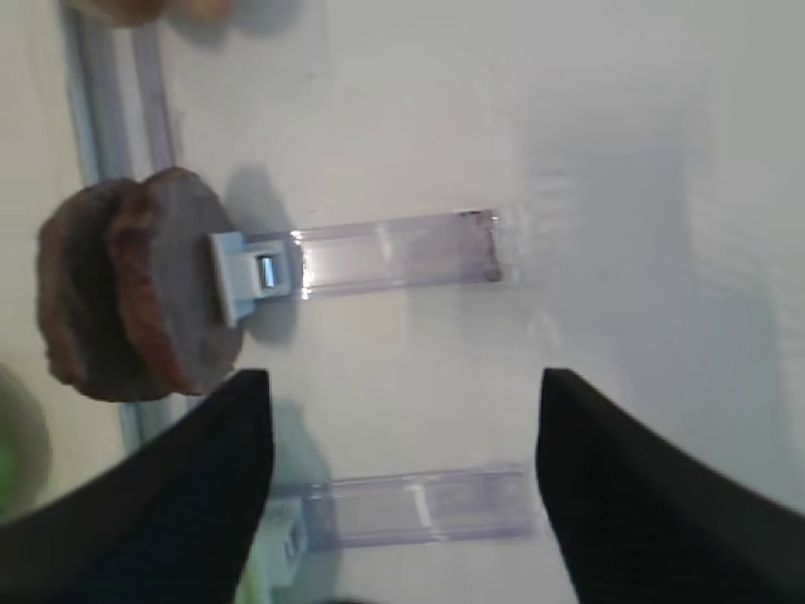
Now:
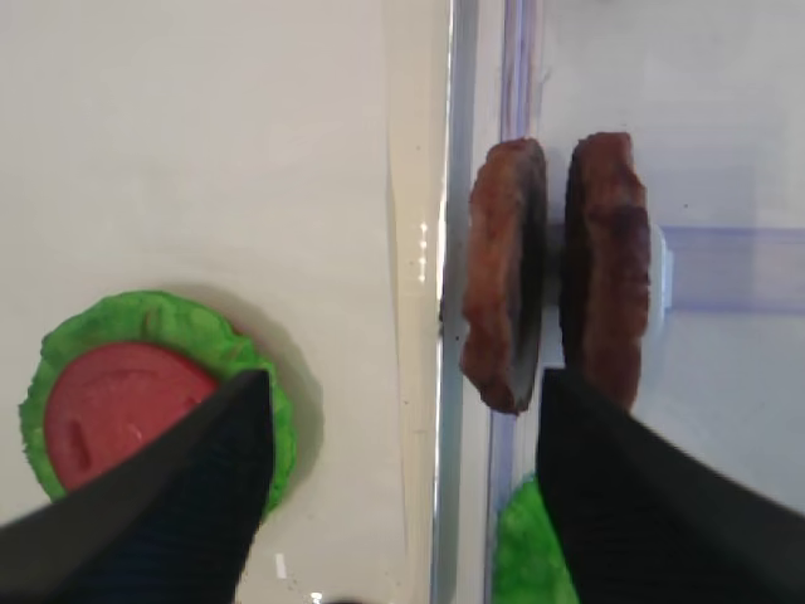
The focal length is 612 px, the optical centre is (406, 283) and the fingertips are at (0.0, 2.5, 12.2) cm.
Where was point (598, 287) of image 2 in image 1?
[121, 293]
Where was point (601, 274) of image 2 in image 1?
[119, 283]
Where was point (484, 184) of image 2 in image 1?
[48, 224]
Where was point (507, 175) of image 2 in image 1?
[63, 214]
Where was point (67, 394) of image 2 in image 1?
out of view
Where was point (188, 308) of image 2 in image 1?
out of view
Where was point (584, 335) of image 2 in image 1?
[126, 331]
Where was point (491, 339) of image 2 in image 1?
[57, 345]
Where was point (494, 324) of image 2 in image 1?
[57, 333]
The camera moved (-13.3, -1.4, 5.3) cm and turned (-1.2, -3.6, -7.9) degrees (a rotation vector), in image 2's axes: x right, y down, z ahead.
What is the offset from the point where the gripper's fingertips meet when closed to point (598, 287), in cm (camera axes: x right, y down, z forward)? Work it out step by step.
Same point in image 1: (121, 293)
Lens distortion: small
With the camera's turn undone = (121, 293) rotated by (1.2, 3.6, 7.9) degrees = (168, 244)
Disparity in x = 168 - 598 = -430 px
Pixels from centre = 168 - 406 = -238 px
Depth = (focal length * move right - pixels from centre * move ahead) / disparity = (612 * (-13.3) - (-238) * 5.3) / (-430) = (-8139.6 - (-1261.4)) / (-430) = -6878.2 / (-430) = 16.0 cm
Right of the camera = (x - centre x) * depth / focal length = (598 - 406) * 16.0 / 612 = 5.0 cm
Down from the camera = (y - centre y) * depth / focal length = (287 - 283) * 16.0 / 612 = 0.1 cm
Offset = (right, down, depth) - fingertips = (5.0, 0.1, 16.0) - (0.0, 2.5, 12.2) = (5.0, -2.4, 3.8) cm
Between the fingers? no
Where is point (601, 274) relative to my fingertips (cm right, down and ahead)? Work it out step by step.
Same point in image 1: (119, 283)
Lens distortion: small
With the camera's turn undone = (119, 283) rotated by (1.2, 3.6, 7.9) degrees = (168, 235)
Disparity in x = 168 - 601 = -433 px
Pixels from centre = 168 - 406 = -238 px
Depth = (focal length * move right - pixels from centre * move ahead) / disparity = (612 * (-13.3) - (-238) * 5.3) / (-433) = (-8139.6 - (-1261.4)) / (-433) = -6878.2 / (-433) = 15.9 cm
Right of the camera = (x - centre x) * depth / focal length = (601 - 406) * 15.9 / 612 = 5.1 cm
Down from the camera = (y - centre y) * depth / focal length = (274 - 283) * 15.9 / 612 = -0.2 cm
Offset = (right, down, depth) - fingertips = (5.1, -0.2, 15.9) - (0.0, 2.5, 12.2) = (5.1, -2.7, 3.7) cm
Between the fingers? no
